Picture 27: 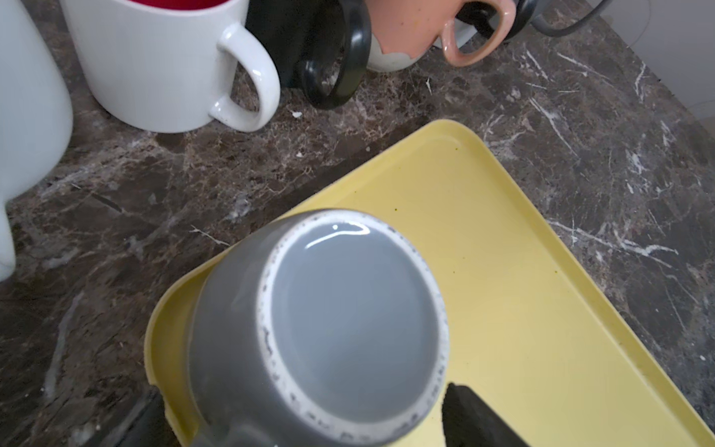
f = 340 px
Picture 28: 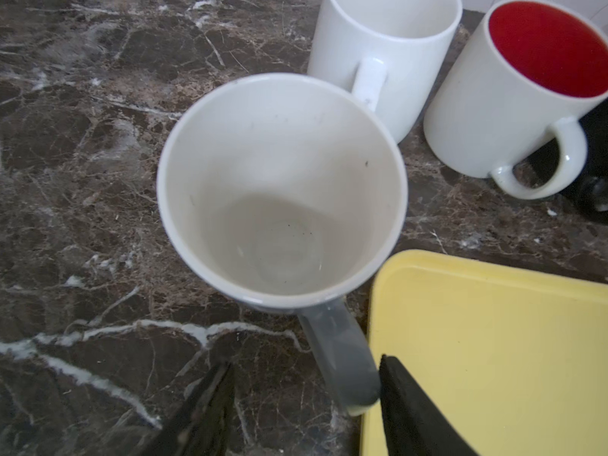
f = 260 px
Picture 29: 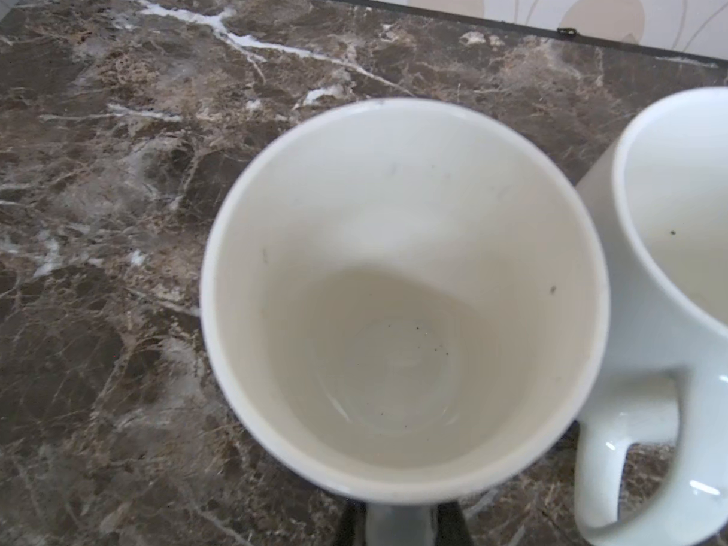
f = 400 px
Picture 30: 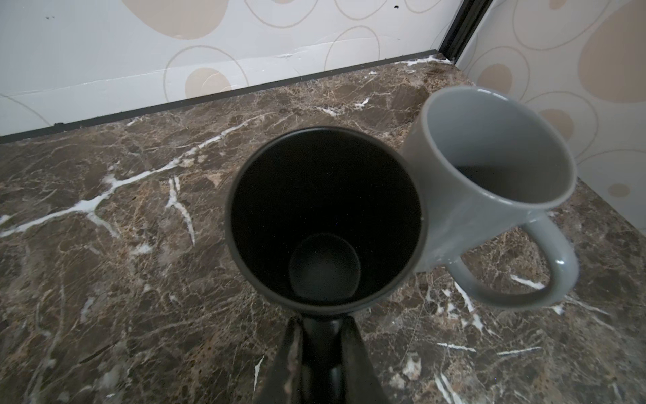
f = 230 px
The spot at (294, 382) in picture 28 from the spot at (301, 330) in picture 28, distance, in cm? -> 2.7 cm
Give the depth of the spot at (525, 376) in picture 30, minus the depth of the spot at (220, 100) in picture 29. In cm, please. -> -8.4 cm
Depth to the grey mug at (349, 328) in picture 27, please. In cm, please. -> 8.6 cm
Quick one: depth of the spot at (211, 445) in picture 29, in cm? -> 16.7 cm
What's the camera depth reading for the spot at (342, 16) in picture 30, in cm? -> 30.8 cm
